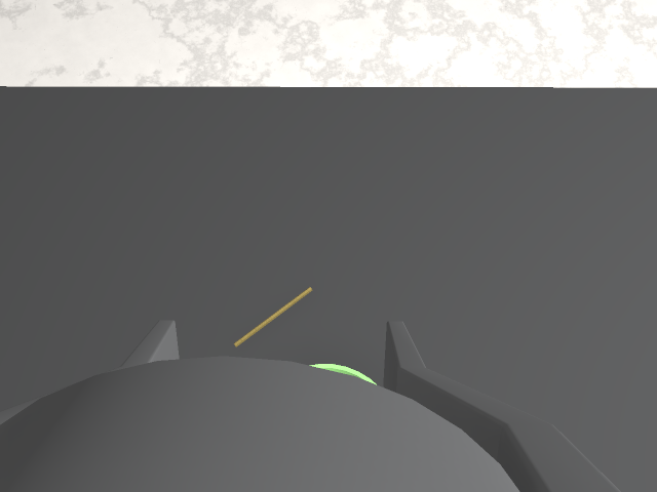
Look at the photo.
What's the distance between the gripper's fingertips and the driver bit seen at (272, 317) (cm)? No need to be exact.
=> Around 29 cm to the driver bit seen at (272, 317).
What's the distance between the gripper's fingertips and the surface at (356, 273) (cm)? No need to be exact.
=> Around 31 cm to the surface at (356, 273).
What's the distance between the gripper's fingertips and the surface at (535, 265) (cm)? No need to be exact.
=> Around 36 cm to the surface at (535, 265).
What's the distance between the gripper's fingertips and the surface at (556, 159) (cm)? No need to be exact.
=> Around 42 cm to the surface at (556, 159).
